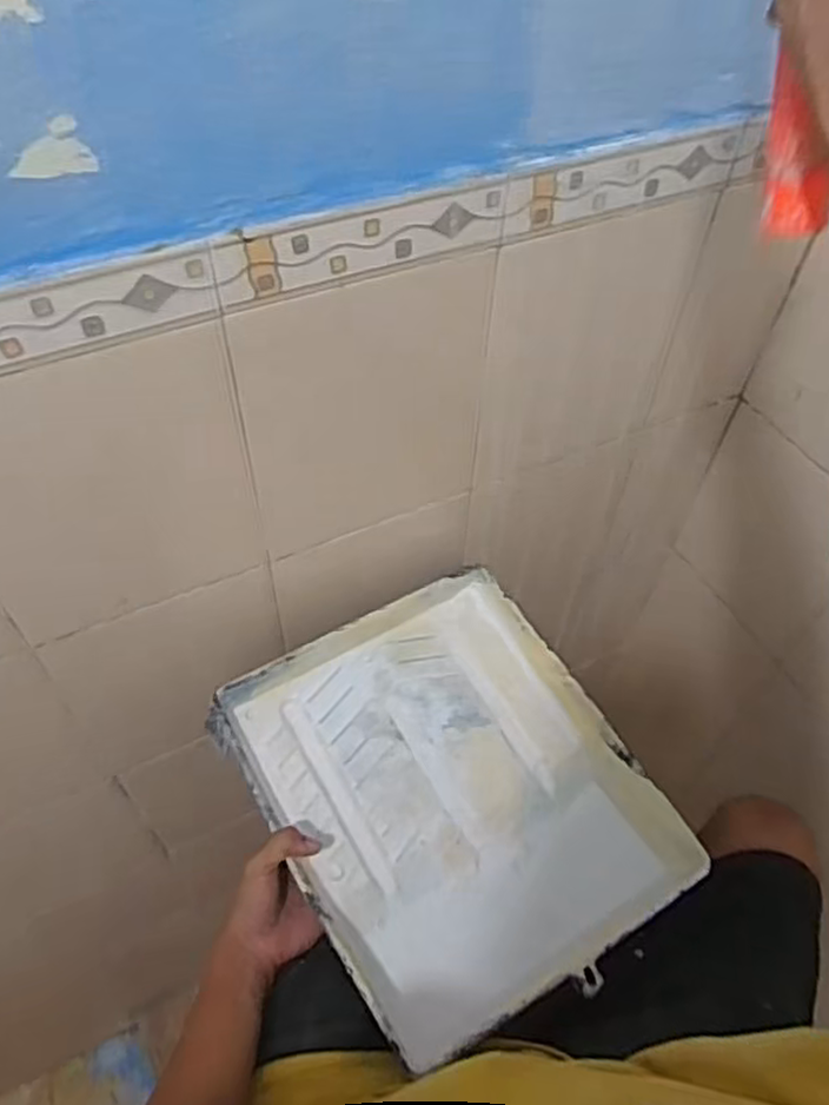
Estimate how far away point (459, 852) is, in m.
0.64
